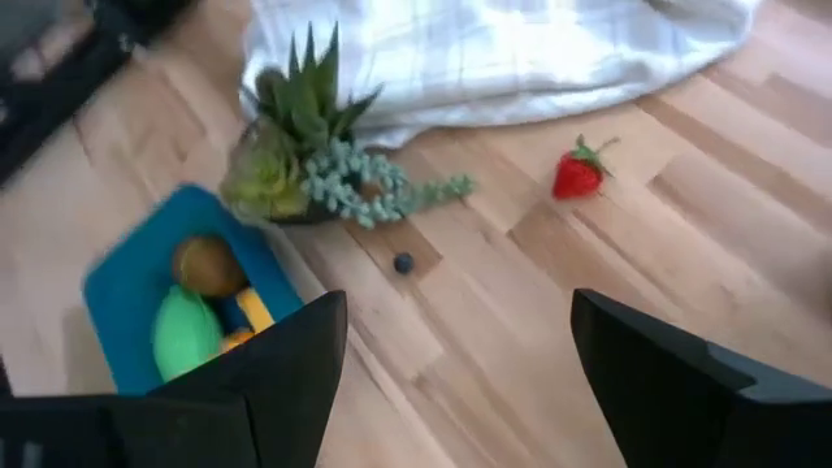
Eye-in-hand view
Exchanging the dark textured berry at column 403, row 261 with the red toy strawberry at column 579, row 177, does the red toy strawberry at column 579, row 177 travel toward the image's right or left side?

Left

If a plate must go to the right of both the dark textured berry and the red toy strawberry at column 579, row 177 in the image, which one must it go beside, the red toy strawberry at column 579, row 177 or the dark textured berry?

The red toy strawberry

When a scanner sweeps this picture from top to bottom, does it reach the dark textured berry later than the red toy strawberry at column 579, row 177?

Yes

